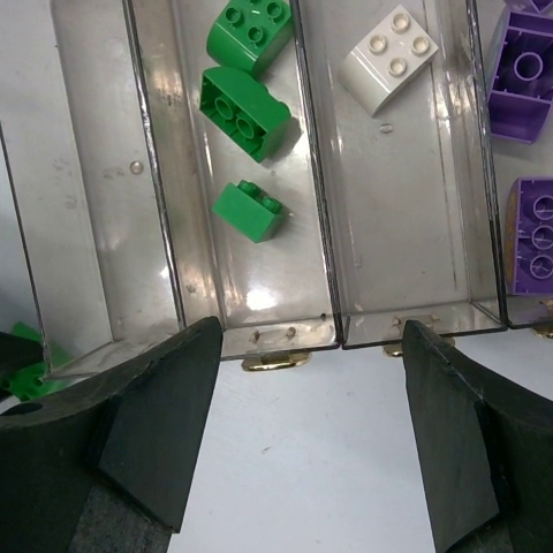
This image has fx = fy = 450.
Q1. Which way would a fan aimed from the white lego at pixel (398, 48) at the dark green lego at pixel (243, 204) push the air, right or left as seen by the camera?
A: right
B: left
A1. B

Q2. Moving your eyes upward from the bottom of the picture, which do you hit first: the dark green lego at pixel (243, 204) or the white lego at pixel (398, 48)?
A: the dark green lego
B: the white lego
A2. A

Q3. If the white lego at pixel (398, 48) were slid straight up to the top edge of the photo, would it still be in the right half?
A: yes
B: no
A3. A

